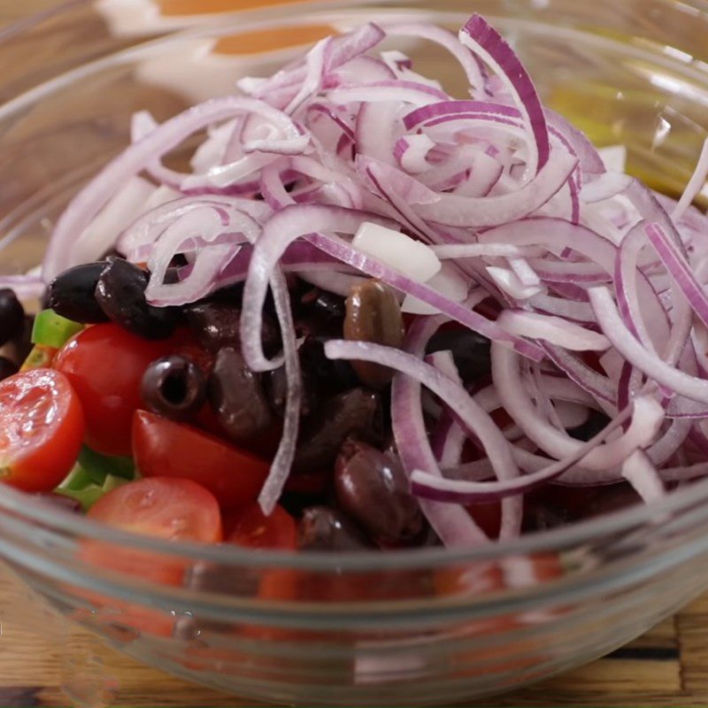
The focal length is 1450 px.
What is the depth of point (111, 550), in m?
0.270
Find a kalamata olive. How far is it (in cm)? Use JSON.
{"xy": [373, 327], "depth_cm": 31.2}
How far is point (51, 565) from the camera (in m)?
0.286
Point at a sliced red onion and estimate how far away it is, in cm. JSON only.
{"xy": [133, 167], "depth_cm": 39.3}
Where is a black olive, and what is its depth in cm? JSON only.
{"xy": [377, 494], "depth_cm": 29.6}
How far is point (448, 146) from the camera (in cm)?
35.3
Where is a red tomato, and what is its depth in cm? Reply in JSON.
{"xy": [154, 521], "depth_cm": 30.5}
